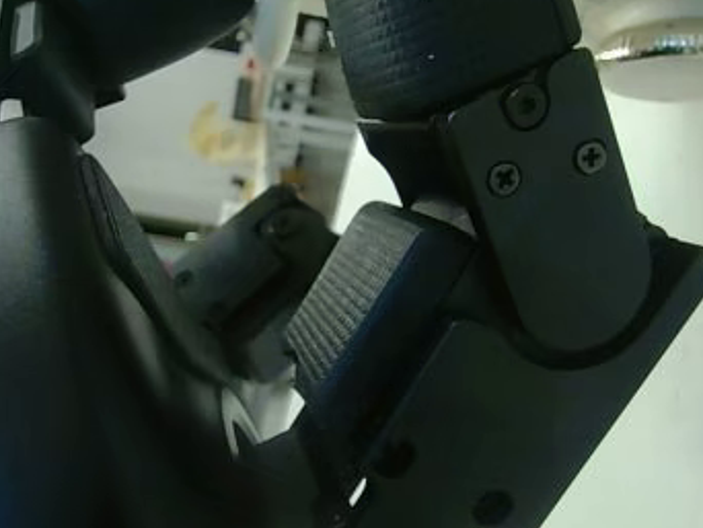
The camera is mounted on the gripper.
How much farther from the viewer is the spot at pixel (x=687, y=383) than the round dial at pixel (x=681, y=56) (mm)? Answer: I'd say 57 mm.
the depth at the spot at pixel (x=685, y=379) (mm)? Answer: Close to 191 mm.
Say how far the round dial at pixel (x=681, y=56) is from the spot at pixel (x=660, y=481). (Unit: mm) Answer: Somewhere around 125 mm.
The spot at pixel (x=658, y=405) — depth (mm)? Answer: I'd say 199 mm.
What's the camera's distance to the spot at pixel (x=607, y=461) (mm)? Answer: The spot at pixel (x=607, y=461) sits about 216 mm away.
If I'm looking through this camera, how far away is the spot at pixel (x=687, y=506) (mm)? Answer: Looks like 184 mm.
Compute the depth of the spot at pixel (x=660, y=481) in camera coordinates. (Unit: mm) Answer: Maybe 194 mm.
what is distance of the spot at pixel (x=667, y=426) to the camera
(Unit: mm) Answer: Somewhere near 195 mm.
